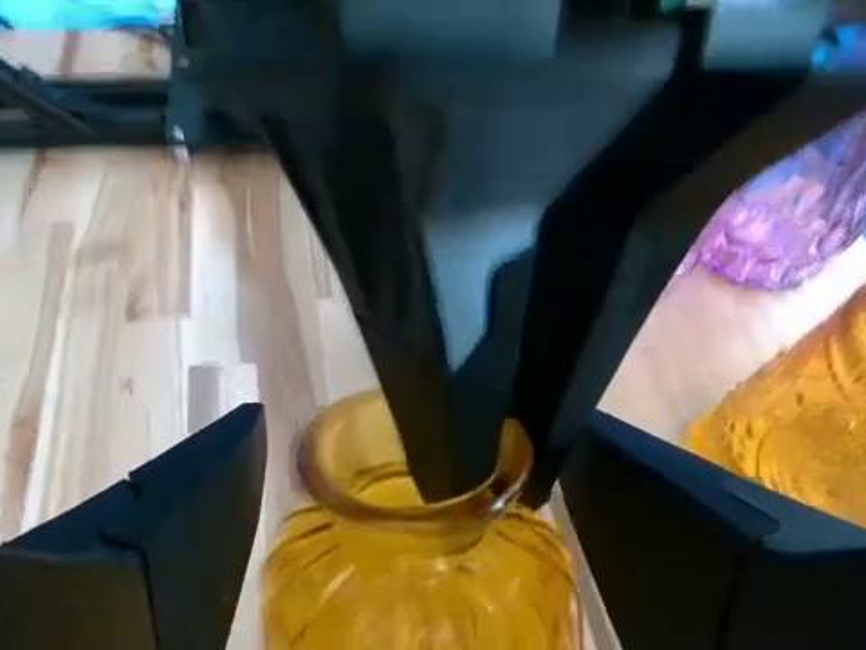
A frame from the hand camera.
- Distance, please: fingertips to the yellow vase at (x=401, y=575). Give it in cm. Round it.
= 3
